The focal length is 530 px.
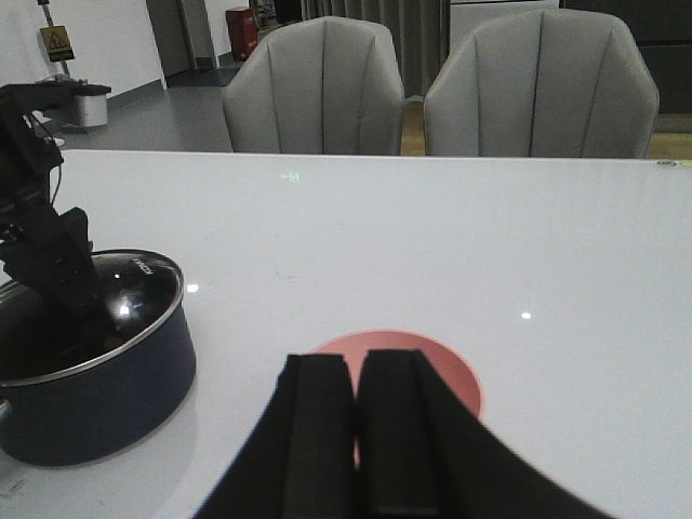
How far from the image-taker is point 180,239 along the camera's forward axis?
711 millimetres

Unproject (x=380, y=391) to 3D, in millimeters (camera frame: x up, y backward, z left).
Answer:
(-25, -94, -6)

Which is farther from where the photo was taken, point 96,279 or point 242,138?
point 242,138

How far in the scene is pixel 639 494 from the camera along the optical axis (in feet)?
1.11

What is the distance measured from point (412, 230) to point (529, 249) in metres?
0.14

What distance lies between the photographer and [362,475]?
0.259 ft

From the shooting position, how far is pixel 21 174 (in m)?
0.34

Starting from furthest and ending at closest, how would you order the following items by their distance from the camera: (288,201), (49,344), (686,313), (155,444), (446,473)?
(288,201), (686,313), (155,444), (49,344), (446,473)

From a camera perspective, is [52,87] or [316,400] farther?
[52,87]

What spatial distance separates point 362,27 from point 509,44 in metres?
0.36

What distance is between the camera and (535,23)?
1202mm

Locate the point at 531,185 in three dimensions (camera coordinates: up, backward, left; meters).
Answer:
(0.088, -0.765, -0.269)

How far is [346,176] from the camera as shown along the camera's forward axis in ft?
2.82

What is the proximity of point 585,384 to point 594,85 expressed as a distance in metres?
0.90

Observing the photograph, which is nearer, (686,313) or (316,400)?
(316,400)

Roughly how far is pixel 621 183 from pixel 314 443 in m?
0.78

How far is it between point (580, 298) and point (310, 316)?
0.26 metres

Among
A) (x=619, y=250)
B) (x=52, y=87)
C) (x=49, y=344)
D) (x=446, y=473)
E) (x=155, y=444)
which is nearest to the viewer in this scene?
(x=446, y=473)

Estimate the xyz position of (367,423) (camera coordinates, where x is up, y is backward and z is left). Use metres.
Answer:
(-0.029, -0.087, -0.004)

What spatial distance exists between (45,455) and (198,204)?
47.4 centimetres

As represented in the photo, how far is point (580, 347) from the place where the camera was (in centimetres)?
46.2

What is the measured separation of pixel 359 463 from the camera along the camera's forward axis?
0.08 metres

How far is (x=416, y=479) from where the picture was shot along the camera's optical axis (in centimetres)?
7.4
